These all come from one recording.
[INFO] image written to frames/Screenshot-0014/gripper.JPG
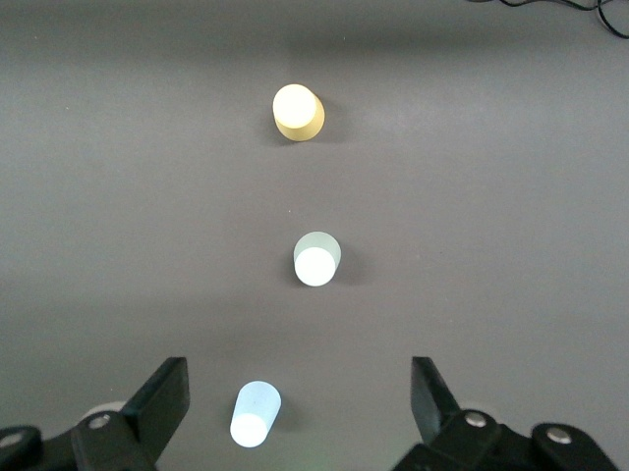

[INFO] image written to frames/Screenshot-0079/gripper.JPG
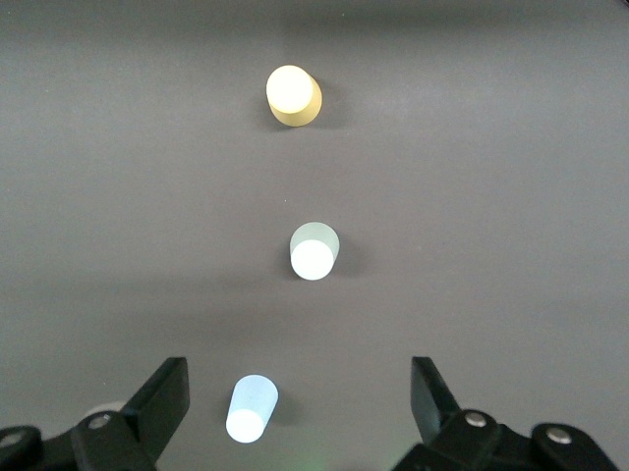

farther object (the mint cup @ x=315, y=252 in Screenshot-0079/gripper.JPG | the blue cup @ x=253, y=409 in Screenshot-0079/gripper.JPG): The blue cup
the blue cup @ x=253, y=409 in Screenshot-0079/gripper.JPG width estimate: 6.6 centimetres
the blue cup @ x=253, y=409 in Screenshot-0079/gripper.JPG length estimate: 10.5 centimetres
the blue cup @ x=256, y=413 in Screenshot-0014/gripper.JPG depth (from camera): 58.5 centimetres
